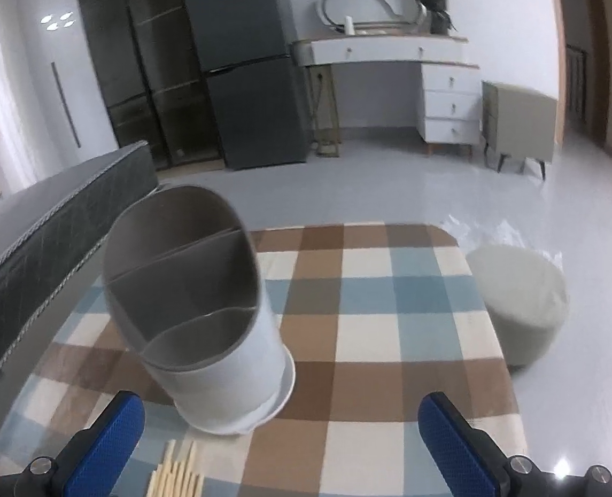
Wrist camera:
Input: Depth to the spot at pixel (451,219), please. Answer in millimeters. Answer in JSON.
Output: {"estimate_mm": 1119}
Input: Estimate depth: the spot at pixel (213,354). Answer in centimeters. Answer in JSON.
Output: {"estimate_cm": 20.2}
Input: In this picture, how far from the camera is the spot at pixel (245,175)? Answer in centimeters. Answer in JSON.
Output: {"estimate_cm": 186.3}
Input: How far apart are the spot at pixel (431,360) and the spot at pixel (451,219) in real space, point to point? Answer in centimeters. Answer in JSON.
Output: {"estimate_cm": 96.2}
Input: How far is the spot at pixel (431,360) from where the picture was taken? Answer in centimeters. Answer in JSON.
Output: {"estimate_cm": 27.8}
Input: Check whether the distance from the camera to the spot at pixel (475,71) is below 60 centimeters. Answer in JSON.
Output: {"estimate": false}
